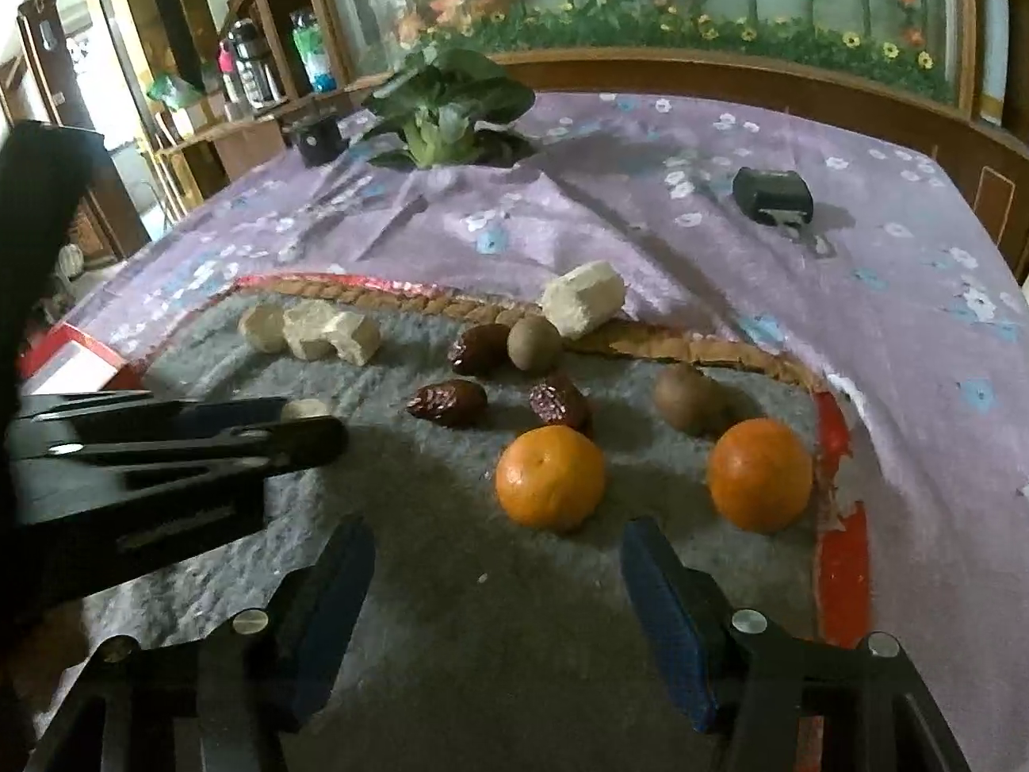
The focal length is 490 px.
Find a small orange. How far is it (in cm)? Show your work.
Pixel: (552, 475)
Opposite edges: (496, 468), (604, 485)
Span in the image = √((604 − 496)² + (485 − 468)²) = 109 px
True span ≈ 3.4 cm
Depth = focal length × true span / span in the image = 490 × 3.4 / 109 = 15.3 cm
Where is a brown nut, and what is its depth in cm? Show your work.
Pixel: (454, 404)
Opposite edges: (407, 403), (487, 403)
Span in the image = 487 − 407 = 80 px
True span ≈ 3.3 cm
Depth = focal length × true span / span in the image = 490 × 3.3 / 80 = 20.2 cm
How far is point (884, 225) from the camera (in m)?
0.248
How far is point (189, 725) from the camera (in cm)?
11.7
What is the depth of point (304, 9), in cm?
111.5
